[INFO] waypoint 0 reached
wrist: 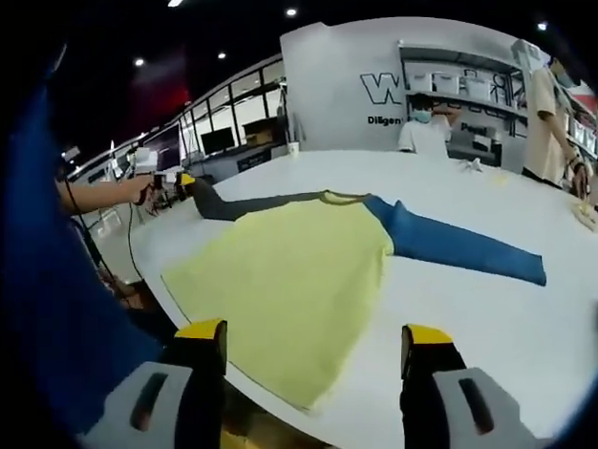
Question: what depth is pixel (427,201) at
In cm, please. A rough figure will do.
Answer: 42 centimeters

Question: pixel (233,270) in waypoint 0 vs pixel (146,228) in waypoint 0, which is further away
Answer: Pixel (146,228) in waypoint 0

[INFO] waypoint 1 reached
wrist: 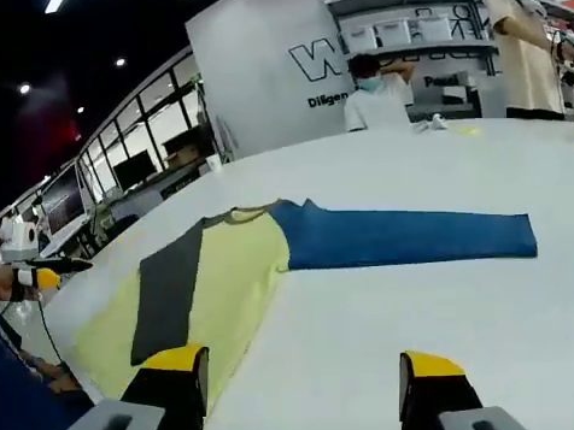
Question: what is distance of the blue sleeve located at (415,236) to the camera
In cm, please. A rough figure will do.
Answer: 28 centimeters

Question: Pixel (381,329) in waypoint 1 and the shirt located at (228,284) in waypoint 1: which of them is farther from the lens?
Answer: The shirt located at (228,284) in waypoint 1

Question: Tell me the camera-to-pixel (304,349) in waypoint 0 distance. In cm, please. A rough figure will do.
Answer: 18 centimeters

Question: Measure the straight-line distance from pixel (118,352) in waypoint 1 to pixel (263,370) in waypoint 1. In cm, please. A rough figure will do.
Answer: 22 centimeters

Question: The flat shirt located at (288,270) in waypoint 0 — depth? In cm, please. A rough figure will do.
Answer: 30 centimeters

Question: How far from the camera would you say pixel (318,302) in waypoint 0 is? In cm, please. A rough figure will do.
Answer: 23 centimeters

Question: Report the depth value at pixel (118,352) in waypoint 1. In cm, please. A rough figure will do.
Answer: 25 centimeters

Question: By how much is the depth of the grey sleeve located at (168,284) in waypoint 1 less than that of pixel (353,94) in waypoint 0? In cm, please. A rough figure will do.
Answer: 198 centimeters

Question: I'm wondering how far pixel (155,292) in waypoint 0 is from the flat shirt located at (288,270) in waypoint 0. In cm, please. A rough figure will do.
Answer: 26 centimeters

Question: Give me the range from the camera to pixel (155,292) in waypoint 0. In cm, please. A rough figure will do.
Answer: 30 centimeters

